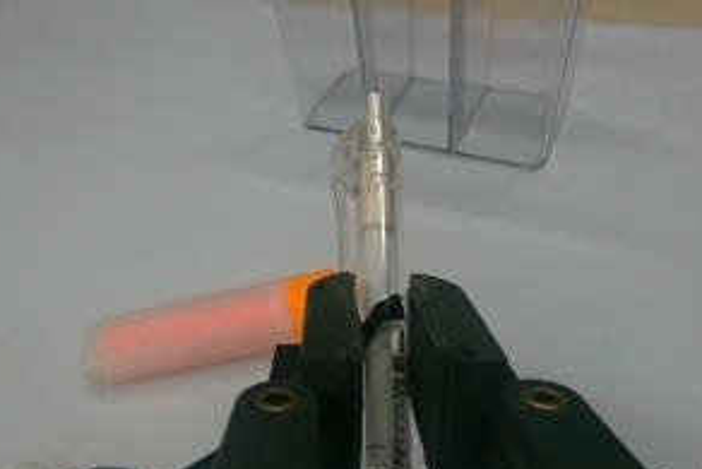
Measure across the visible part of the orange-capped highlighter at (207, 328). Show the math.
Actual span ≈ 2.6 cm
Edge pixels: (200, 296), (215, 362)
Apparent span = √((215 − 200)² + (362 − 296)²) = 68 px
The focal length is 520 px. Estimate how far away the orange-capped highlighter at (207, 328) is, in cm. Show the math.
Depth = focal length × actual span / apparent span = 520 × 2.6 / 68 = 19.9 cm
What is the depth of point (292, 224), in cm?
23.8
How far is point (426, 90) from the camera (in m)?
0.23
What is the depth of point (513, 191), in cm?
22.9
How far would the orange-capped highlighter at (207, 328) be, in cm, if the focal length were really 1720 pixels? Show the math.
Depth = focal length × actual span / apparent span = 1720 × 2.6 / 68 = 65.8 cm
